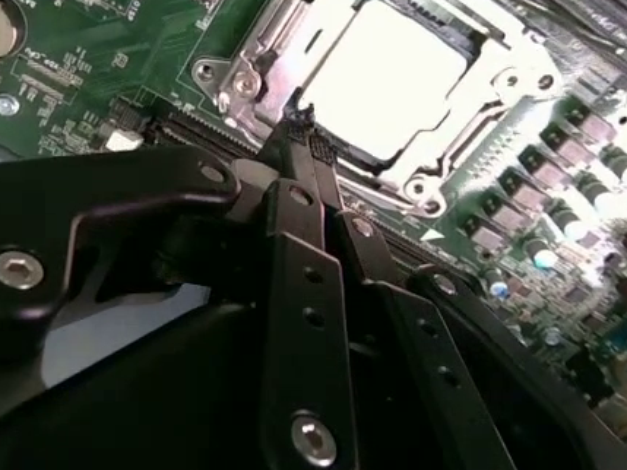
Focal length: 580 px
Input: In this picture, how far from the camera is the cpu cover at <271, 32>? (in centimeters)
Output: Somewhere near 17 centimetres.
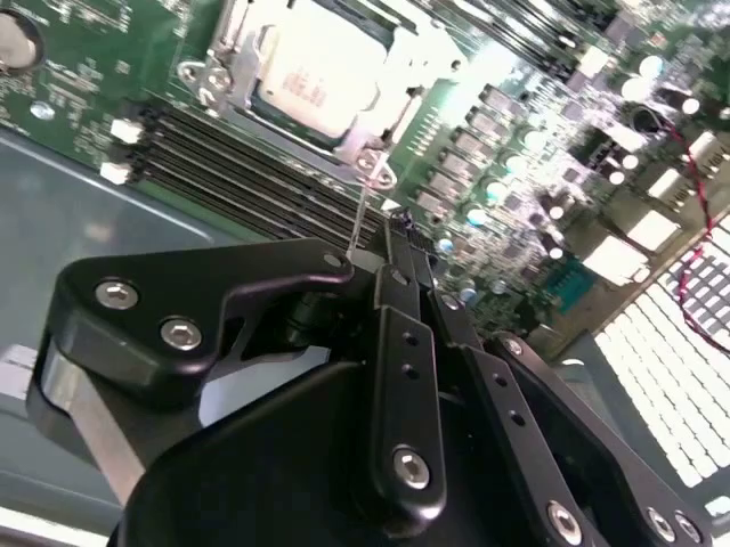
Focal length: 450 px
Input: In this picture, how far from the camera is the closed cpu cover at <237, 51>? (in centimeters)
Output: Somewhere near 18 centimetres.
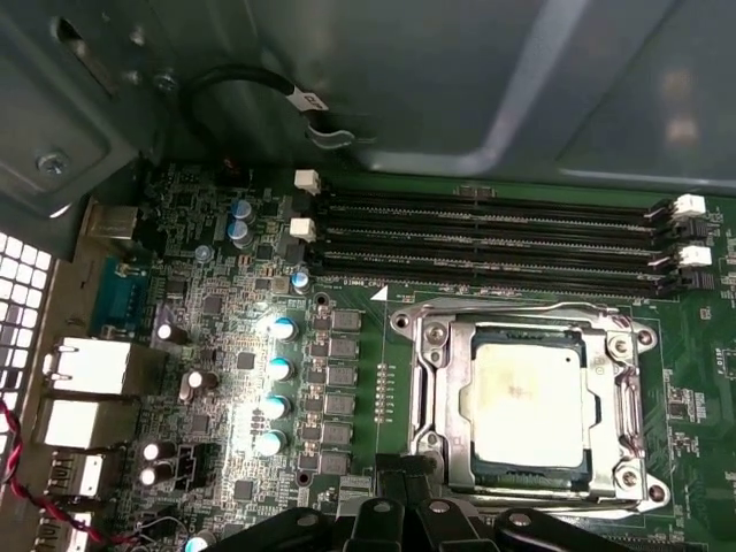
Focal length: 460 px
Input: In this picture, how far from the camera is the green board at <229, 344>? (in centimeters)
Output: Somewhere near 18 centimetres.
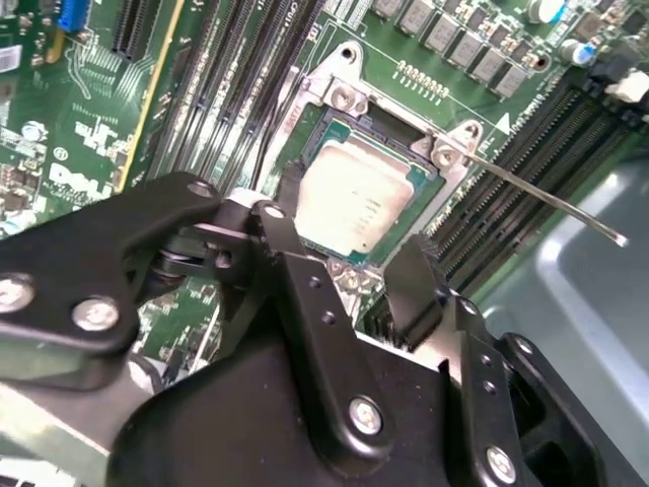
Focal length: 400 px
Input: In this picture, how far from the camera is the cpu at <355, 203>? (in centimeters)
Output: Somewhere near 16 centimetres.
